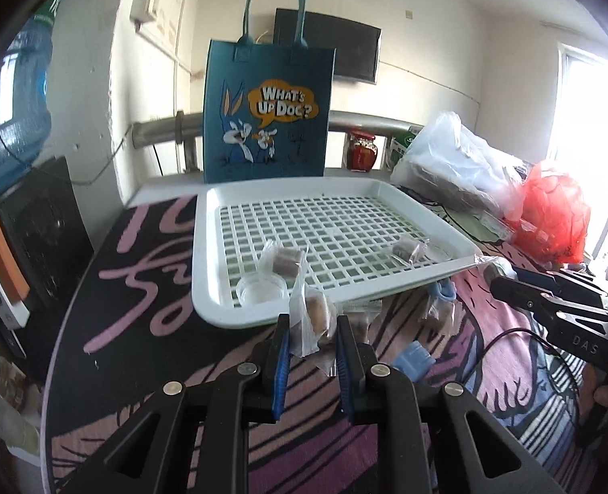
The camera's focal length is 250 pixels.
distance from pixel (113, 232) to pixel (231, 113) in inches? 12
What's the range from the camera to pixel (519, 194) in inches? 13
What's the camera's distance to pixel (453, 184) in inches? 17
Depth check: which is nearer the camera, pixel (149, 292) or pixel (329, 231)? pixel (149, 292)
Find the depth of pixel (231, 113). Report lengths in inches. 16
